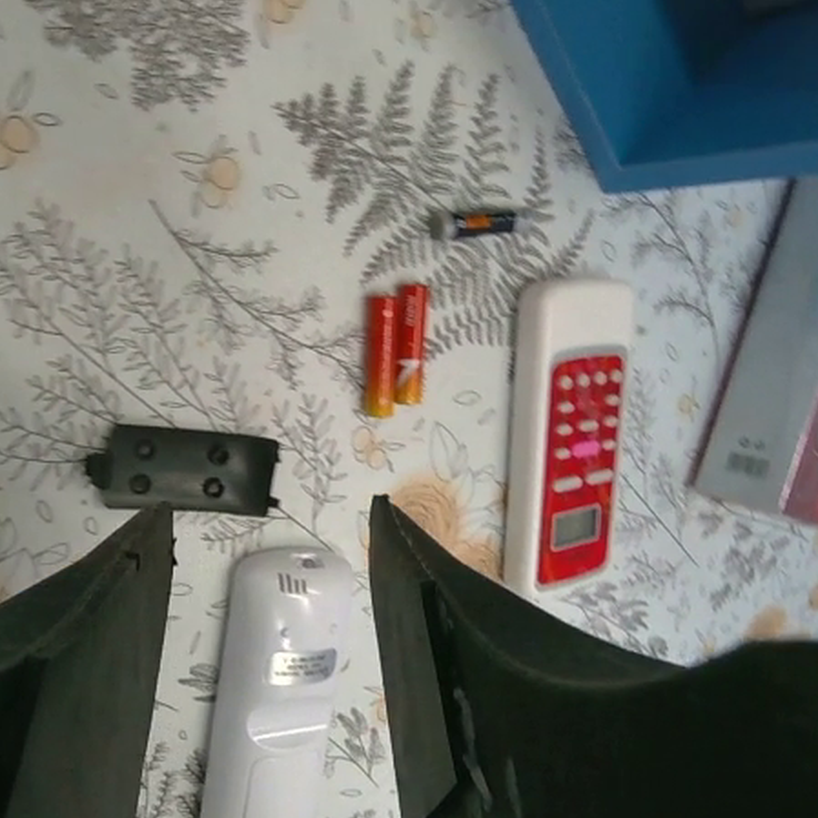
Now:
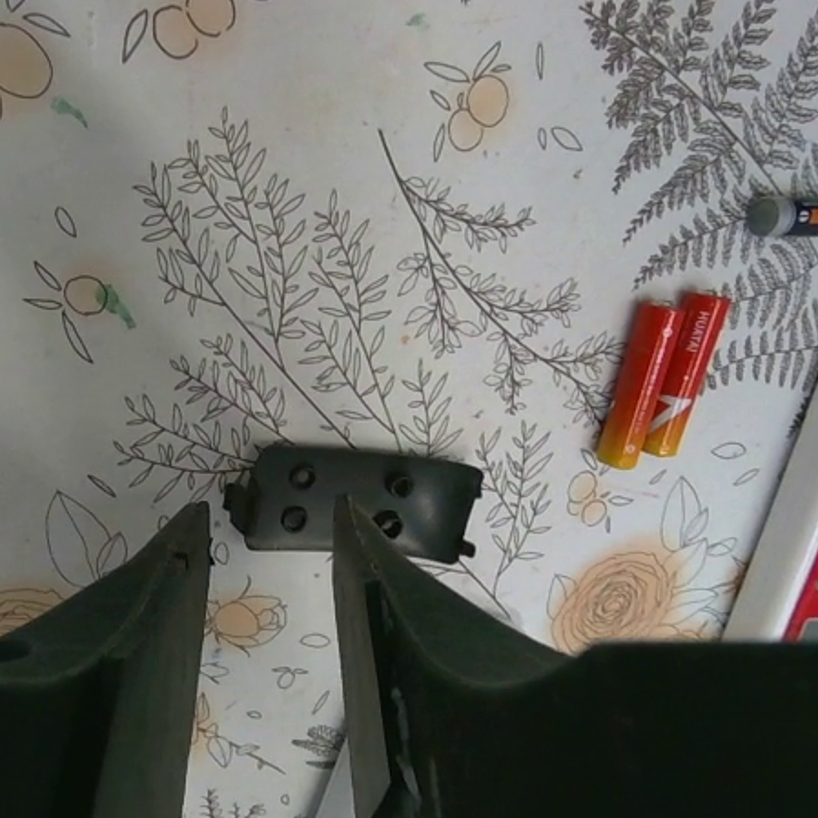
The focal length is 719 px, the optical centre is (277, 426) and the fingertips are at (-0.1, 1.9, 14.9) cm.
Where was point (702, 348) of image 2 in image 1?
[417, 322]
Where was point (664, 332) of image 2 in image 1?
[385, 314]
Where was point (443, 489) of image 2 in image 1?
[251, 456]
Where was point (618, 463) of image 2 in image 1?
[379, 414]
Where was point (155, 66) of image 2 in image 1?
out of view
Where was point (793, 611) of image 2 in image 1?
[542, 511]
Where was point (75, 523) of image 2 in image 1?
out of view
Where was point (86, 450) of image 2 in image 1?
out of view
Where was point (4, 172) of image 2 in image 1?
out of view
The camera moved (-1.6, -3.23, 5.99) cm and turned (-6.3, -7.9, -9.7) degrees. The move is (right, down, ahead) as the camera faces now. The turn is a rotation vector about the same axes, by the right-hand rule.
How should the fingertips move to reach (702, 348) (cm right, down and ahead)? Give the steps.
Same point in image 1: (417, 322)
Lens distortion: small
Without the rotation = (417, 322) rotated by (6.3, 7.9, 9.7) degrees = (551, 270)
Parallax in x = 551 − 702 = -151 px
Pixels from centre = 551 − 277 = 274 px
Depth = (focal length × move right − pixels from centre × move ahead) / parallax = (719 × (-1.6) − 274 × 5.99) / (-151) = (-1150.4 − 1641.26) / (-151) = -2791.66 / (-151) = 18.5 cm
Right of the camera ≈ 11.1 cm
Down from the camera ≈ -2.0 cm
From the fingertips = (right, down, depth) − fingertips = (11.1, -2.0, 18.5) − (-0.1, 1.9, 14.9) = (11.2, -3.9, 3.6) cm
Would the fingertips close on that exact spot? no
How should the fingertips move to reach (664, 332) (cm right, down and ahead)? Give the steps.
Same point in image 1: (385, 314)
Lens distortion: small
Without the rotation = (385, 314) rotated by (6.3, 7.9, 9.7) degrees = (518, 256)
Parallax in x = 518 − 664 = -146 px
Pixels from centre = 518 − 277 = 241 px
Depth = (focal length × move right − pixels from centre × move ahead) / parallax = (719 × (-1.6) − 241 × 5.99) / (-146) = (-1150.4 − 1443.59) / (-146) = -2593.99 / (-146) = 17.8 cm
Right of the camera = (x − centre x) × depth / focal length = (664 − 277) × 17.8 / 719 = 9.6 cm
Down from the camera = (y − centre y) × depth / focal length = (332 − 426) × 17.8 / 719 = -2.3 cm
From the fingertips = (right, down, depth) − fingertips = (9.6, -2.3, 17.8) − (-0.1, 1.9, 14.9) = (9.7, -4.2, 2.9) cm
Would the fingertips close on that exact spot? no
